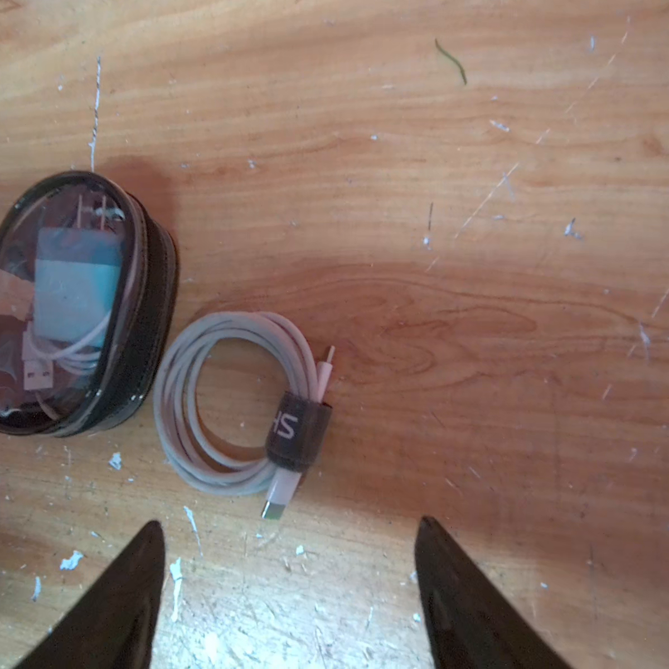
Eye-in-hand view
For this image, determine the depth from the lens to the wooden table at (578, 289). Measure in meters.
Approx. 0.14 m.
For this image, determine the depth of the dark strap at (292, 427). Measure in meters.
Approx. 0.14 m.
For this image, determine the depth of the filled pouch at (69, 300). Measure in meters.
Approx. 0.16 m.
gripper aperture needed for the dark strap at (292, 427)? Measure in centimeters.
Approx. 2 cm.
